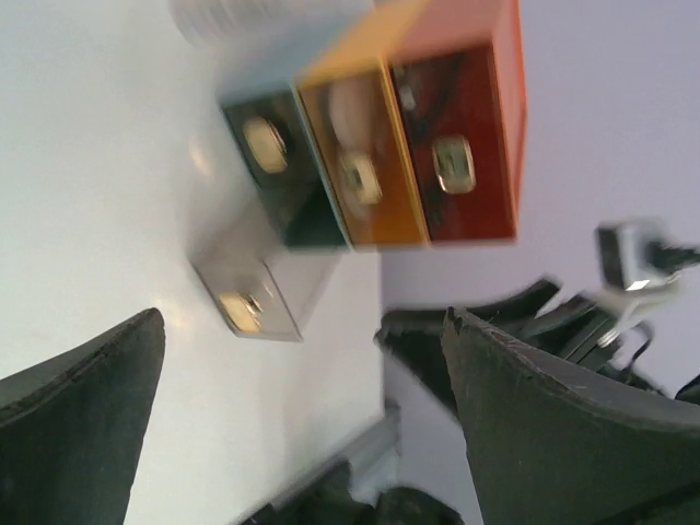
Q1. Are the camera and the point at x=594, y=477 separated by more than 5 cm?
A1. yes

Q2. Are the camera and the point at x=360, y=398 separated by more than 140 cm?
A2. no

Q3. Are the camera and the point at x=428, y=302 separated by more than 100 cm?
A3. no

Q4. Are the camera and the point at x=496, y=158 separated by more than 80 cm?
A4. no

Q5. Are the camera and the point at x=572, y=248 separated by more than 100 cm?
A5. no

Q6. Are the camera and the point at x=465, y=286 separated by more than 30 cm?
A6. yes

